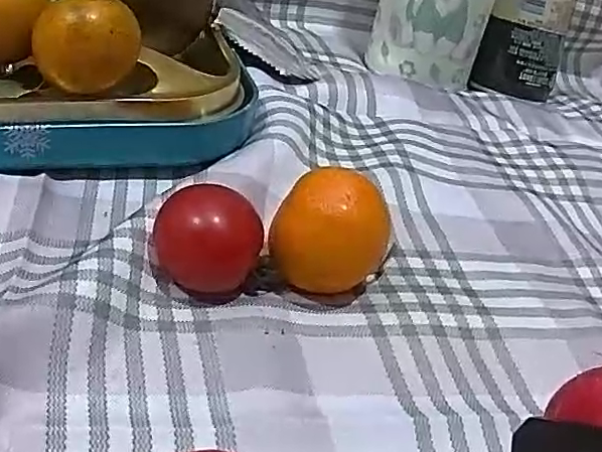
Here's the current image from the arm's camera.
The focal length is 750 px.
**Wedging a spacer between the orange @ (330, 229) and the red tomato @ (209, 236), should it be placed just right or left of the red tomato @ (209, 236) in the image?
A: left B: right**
B

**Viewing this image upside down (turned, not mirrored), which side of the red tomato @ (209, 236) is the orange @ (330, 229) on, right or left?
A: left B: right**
A

